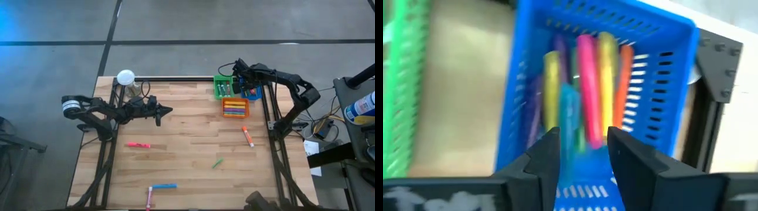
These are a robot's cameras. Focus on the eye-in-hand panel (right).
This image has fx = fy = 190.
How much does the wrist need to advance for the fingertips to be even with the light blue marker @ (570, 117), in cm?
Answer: 2.2 cm.
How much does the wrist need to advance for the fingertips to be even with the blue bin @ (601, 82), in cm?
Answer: 4.6 cm.
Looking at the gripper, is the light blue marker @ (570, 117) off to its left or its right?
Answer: It's left for the light blue marker @ (570, 117).
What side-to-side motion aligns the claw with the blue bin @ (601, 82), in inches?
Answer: About 0.5 in right, I think.
